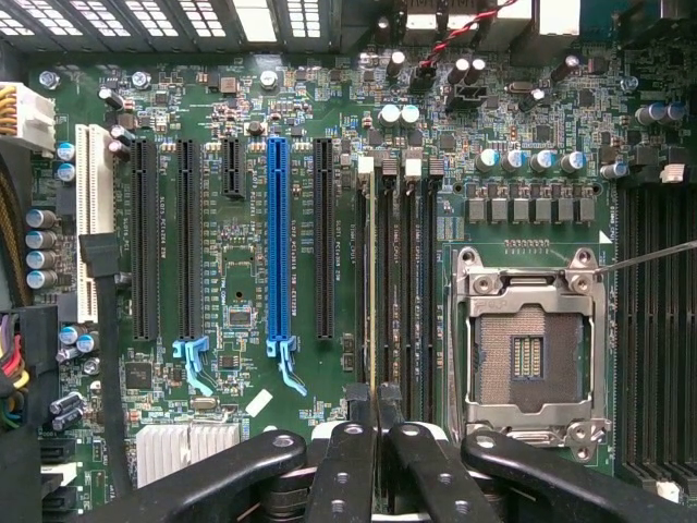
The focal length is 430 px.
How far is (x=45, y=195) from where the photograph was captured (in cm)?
19.7

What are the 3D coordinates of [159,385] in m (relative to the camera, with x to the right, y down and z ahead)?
(-0.088, 0.055, 0.200)

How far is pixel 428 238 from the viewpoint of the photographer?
201 millimetres

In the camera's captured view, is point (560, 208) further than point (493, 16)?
Yes

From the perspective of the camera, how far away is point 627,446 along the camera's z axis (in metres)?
0.20

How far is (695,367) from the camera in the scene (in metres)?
0.20

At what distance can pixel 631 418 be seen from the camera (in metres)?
0.20

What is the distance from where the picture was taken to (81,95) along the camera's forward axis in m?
0.20

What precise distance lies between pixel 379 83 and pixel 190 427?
18.3cm

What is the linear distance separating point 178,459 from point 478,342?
147 mm

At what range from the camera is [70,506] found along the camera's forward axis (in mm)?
197

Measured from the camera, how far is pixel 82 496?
200 mm

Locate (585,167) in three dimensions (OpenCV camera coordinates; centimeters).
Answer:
(11.4, -4.8, 20.4)

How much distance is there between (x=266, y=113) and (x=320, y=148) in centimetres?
3.2

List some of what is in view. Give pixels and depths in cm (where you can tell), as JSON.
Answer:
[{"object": "ram", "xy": [373, 272]}, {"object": "empty processor socket", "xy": [529, 354], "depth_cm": 20.2}]

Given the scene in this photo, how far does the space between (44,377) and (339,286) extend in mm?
137

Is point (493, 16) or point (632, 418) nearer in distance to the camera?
point (493, 16)
